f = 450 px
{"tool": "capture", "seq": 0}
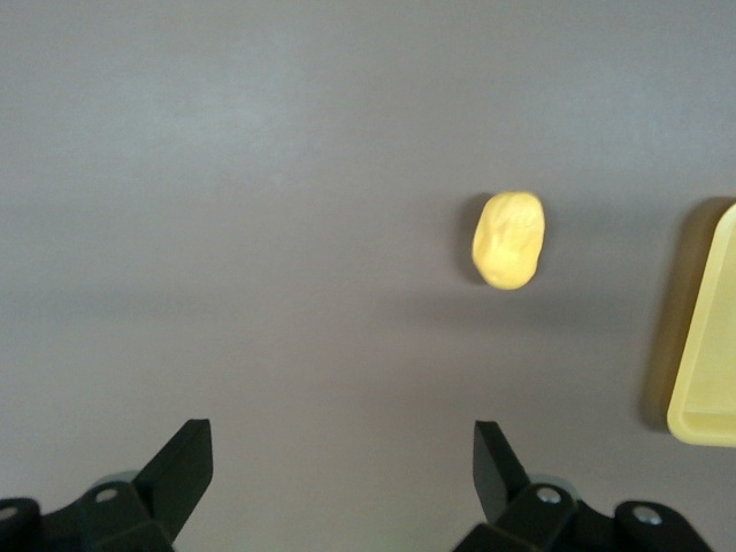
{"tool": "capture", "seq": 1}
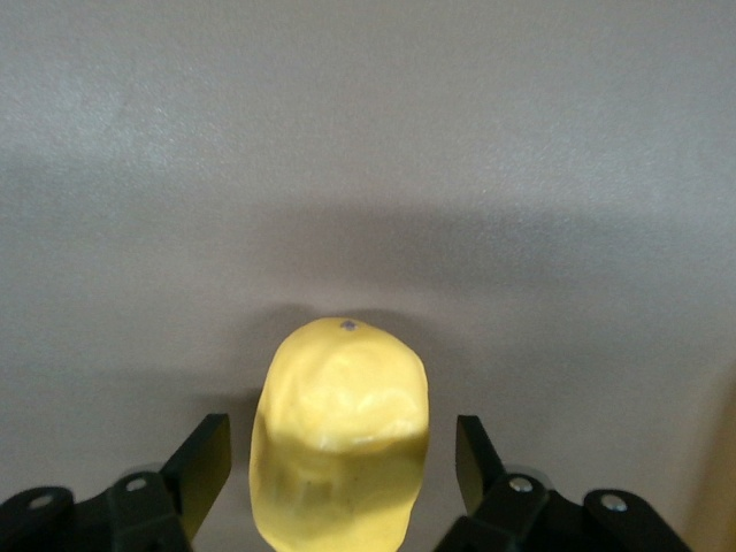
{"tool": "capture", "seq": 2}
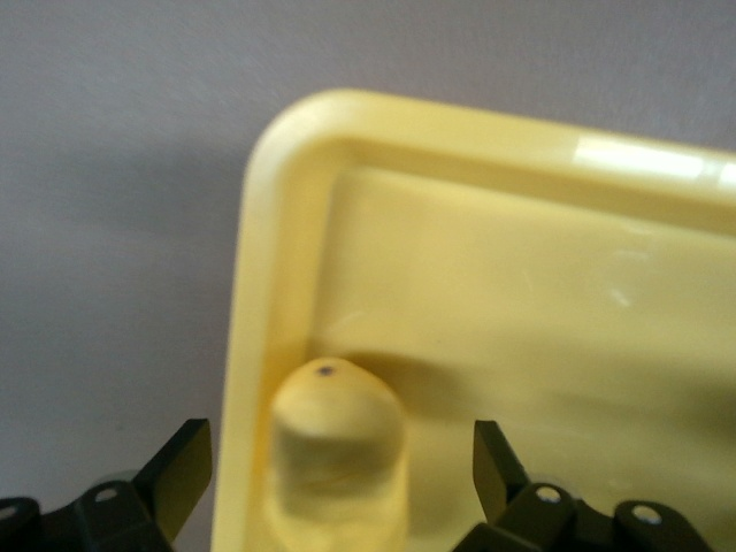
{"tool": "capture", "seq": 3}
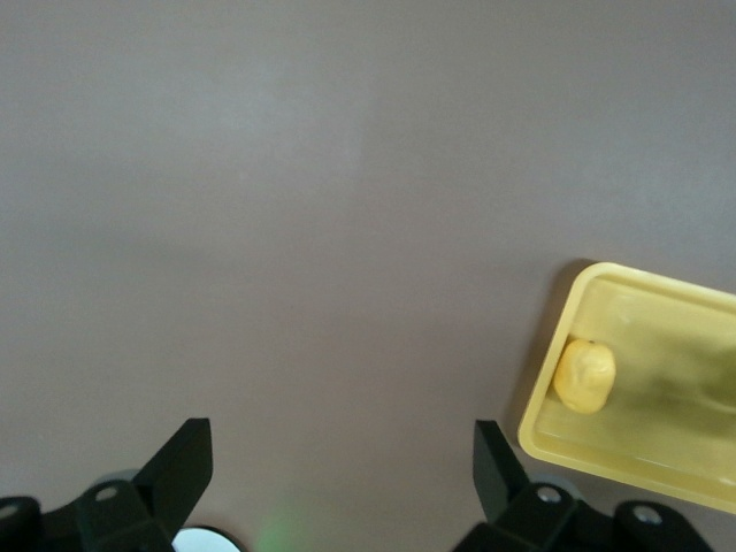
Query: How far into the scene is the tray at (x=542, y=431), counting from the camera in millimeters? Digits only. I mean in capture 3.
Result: 565
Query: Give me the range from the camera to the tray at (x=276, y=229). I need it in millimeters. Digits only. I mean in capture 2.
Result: 172
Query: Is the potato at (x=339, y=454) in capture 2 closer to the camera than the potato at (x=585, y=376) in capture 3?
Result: Yes
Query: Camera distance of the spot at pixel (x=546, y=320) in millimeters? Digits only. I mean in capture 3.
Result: 538
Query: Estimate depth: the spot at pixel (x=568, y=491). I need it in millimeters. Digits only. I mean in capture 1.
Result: 182
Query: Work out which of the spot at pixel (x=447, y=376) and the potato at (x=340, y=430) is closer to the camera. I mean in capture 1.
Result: potato at (x=340, y=430)
